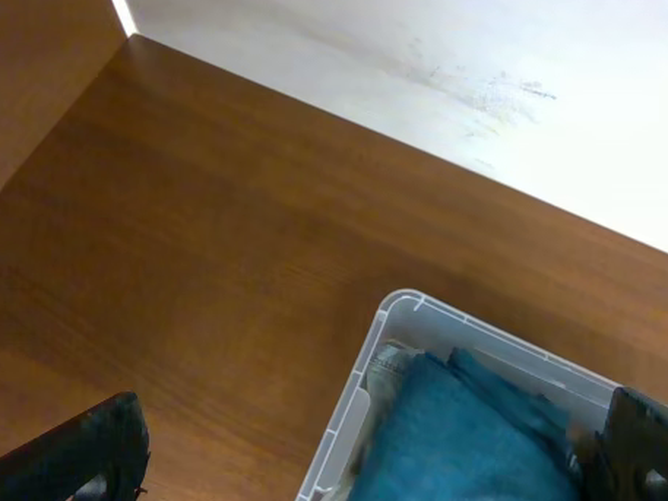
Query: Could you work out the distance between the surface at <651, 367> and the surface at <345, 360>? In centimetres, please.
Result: Around 37.6 cm, point to point.
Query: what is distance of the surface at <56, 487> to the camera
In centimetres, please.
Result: 7.4 cm from the camera.
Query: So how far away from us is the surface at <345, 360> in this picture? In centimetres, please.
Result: Maybe 53.6 cm.
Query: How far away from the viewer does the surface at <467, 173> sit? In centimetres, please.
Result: 63.6 cm from the camera.
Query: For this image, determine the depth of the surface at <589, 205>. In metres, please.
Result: I'd say 0.592 m.
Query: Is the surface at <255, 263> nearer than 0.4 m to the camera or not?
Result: No.
